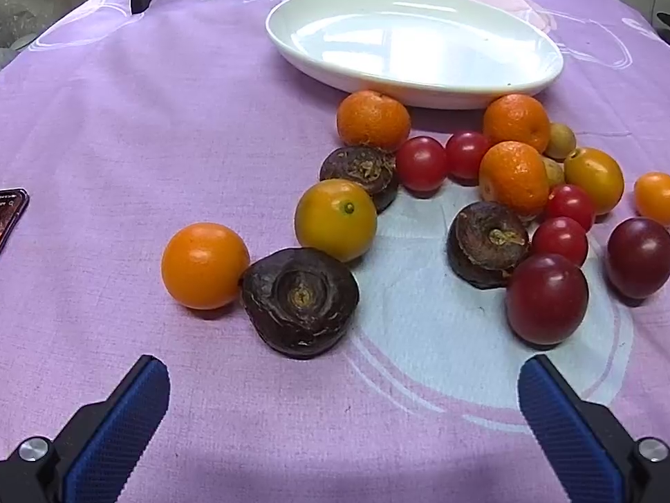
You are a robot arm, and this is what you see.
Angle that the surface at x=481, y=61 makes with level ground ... 2 deg
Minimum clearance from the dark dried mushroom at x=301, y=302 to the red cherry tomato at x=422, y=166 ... 75 mm
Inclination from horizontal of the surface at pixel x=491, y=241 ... 14 deg
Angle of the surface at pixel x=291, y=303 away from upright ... 74 deg
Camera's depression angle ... 52 deg
